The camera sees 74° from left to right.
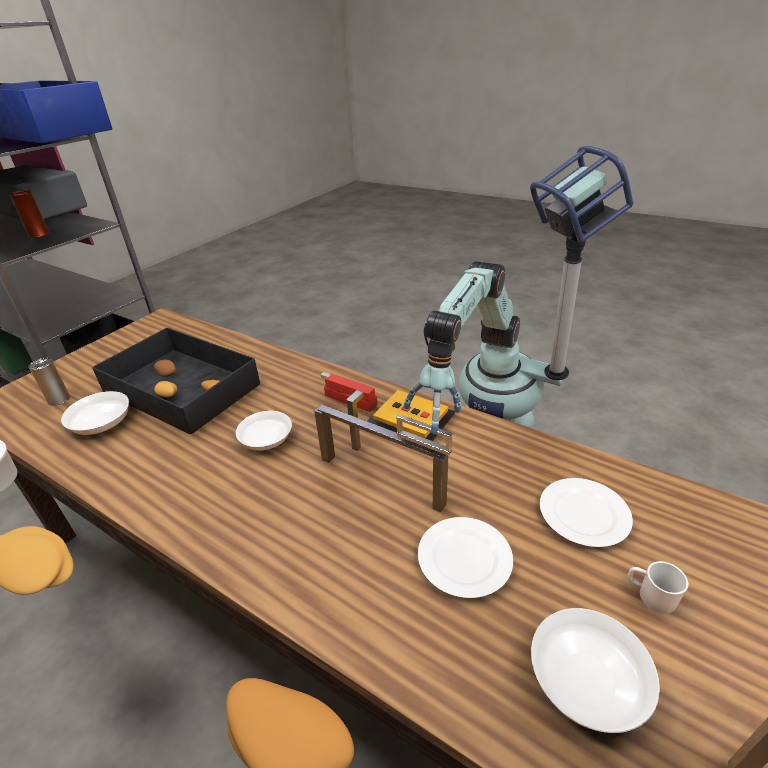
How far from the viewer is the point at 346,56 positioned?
728.8 centimetres

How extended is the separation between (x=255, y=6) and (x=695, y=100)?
196.60 inches

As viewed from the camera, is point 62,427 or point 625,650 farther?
point 62,427

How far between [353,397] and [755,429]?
268.7 cm

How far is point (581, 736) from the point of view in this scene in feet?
3.45

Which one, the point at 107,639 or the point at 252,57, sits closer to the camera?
the point at 107,639

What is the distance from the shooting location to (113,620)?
2218mm

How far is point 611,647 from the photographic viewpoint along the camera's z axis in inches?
46.30

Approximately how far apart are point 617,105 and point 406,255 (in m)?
3.06

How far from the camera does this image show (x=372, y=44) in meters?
7.00

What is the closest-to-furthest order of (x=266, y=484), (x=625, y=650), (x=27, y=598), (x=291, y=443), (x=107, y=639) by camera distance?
(x=625, y=650), (x=266, y=484), (x=291, y=443), (x=107, y=639), (x=27, y=598)

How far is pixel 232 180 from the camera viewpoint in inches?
244.53

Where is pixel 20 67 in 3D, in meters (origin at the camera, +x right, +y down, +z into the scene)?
(-2.955, -2.573, 4.128)

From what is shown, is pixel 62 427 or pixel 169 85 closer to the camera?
pixel 62 427

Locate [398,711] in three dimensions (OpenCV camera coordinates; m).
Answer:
(0.032, 0.714, 1.107)

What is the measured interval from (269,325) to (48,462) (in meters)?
2.67

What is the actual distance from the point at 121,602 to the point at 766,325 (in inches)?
186.76

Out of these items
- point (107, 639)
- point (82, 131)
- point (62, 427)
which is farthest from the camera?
point (82, 131)

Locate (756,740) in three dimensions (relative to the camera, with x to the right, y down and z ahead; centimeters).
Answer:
(66.4, 63.6, 90.6)

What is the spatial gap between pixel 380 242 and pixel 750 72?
4.10 m

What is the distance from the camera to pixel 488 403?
196.0 centimetres

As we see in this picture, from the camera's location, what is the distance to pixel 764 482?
8.818ft

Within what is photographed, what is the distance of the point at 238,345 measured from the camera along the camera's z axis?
242.2 centimetres
